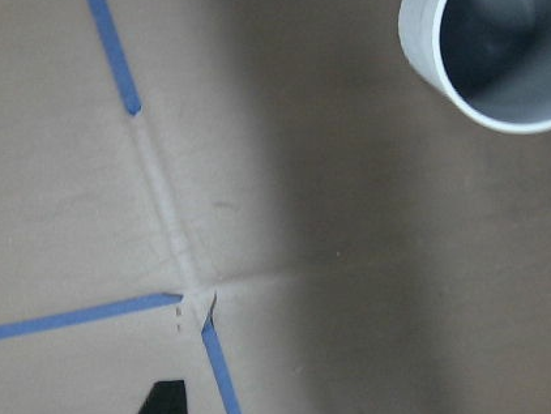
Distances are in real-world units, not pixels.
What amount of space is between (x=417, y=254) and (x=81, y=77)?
0.223 metres

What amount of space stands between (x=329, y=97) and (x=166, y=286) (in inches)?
6.20

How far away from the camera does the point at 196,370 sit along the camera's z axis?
41.1cm

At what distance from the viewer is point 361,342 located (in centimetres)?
40.1

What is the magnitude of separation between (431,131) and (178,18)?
0.508ft

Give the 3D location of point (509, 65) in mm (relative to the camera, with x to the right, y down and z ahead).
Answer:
(128, -77, 324)

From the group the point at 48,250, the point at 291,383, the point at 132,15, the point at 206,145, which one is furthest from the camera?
the point at 291,383

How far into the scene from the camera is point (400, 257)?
1.239 feet

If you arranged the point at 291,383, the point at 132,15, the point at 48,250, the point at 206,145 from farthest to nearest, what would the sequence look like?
the point at 291,383
the point at 48,250
the point at 206,145
the point at 132,15

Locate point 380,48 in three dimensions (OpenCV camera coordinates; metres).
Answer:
(0.058, -0.087, 0.331)

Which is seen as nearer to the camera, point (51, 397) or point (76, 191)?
point (76, 191)

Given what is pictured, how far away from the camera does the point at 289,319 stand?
395 mm

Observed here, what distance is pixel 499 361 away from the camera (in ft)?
1.324

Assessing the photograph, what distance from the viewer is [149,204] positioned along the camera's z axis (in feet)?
1.207

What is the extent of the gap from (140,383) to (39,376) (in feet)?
0.218

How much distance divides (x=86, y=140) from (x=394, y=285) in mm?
207

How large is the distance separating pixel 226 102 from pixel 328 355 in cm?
18.2

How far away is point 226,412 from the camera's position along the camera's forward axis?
1.387ft

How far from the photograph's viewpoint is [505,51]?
1.065ft

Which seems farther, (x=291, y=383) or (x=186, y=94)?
(x=291, y=383)

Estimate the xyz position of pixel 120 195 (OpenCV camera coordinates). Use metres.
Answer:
(-0.092, -0.007, 0.366)

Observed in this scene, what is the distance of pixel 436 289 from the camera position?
1.263 feet

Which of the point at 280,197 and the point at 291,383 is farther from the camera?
the point at 291,383
